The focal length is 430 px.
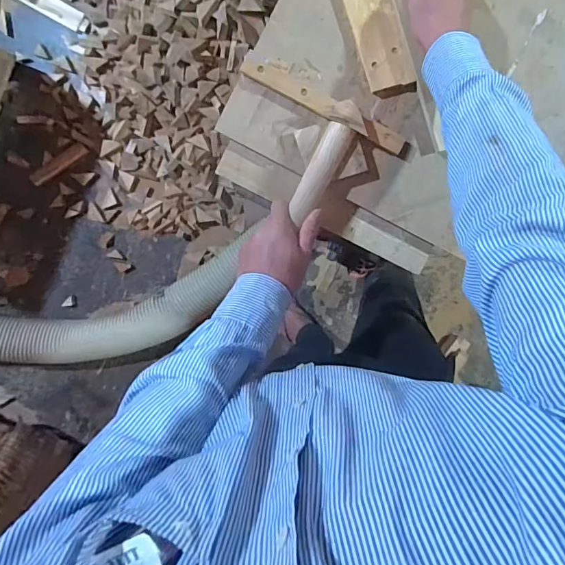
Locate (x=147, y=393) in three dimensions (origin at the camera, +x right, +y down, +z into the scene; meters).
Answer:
(-0.124, 0.101, 0.473)

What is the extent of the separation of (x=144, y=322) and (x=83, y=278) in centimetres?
26.9

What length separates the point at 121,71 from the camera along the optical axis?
4.367ft

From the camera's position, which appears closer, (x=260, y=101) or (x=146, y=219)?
(x=260, y=101)

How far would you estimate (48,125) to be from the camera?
57.19 inches

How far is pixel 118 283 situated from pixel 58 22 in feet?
2.779

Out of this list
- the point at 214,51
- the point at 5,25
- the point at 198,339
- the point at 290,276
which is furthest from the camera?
the point at 5,25

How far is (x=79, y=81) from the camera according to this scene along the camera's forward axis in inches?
55.90

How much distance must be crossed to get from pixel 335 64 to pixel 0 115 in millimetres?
1314

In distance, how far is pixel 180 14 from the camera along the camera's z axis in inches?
43.95

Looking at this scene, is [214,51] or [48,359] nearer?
[214,51]

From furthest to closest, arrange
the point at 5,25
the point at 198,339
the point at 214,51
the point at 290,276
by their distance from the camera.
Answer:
the point at 5,25
the point at 214,51
the point at 290,276
the point at 198,339

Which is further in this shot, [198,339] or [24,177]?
[24,177]

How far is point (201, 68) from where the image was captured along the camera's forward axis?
117.1cm

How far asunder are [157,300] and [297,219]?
1001 millimetres

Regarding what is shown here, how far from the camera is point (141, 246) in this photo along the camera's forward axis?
59.88 inches

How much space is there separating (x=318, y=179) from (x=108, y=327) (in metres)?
1.152

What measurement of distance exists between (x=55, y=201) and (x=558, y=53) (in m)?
1.481

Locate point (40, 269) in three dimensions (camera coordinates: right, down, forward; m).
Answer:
(-0.768, -0.068, 1.584)

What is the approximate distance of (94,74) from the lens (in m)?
1.401

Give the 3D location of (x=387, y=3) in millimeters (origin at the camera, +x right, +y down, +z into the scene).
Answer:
(143, -384, 522)

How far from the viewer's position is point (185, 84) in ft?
4.026

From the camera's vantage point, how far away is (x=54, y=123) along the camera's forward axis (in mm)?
1449
